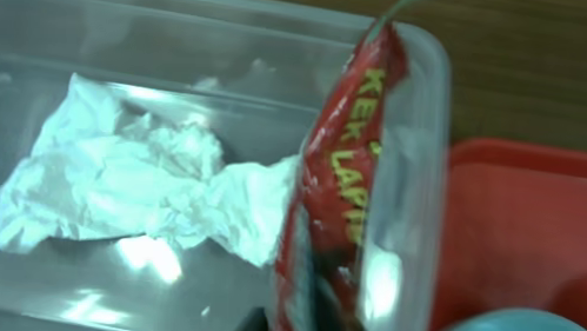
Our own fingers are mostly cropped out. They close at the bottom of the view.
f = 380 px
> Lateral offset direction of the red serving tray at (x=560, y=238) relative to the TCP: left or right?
right
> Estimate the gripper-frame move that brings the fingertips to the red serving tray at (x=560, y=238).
right by 17.4 cm, down by 7.0 cm, forward by 14.6 cm
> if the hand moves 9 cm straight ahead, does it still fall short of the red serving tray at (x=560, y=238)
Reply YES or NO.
YES
